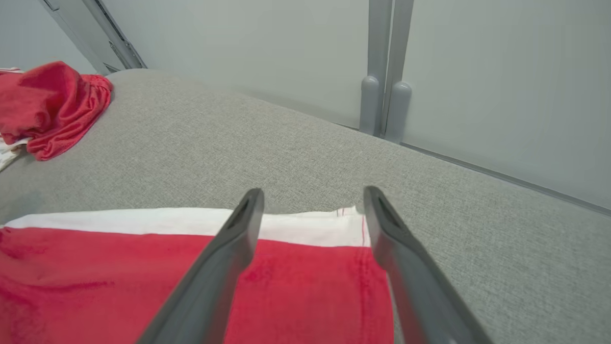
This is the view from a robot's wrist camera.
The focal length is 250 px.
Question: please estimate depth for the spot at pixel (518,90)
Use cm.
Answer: around 40.2 centimeters

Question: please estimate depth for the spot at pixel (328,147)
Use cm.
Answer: around 26.1 centimeters

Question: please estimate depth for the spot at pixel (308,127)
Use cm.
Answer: around 29.0 centimeters

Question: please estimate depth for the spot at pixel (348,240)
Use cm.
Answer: around 18.1 centimeters

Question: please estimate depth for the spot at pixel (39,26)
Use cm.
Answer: around 63.0 centimeters

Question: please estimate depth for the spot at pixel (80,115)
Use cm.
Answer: around 33.7 centimeters

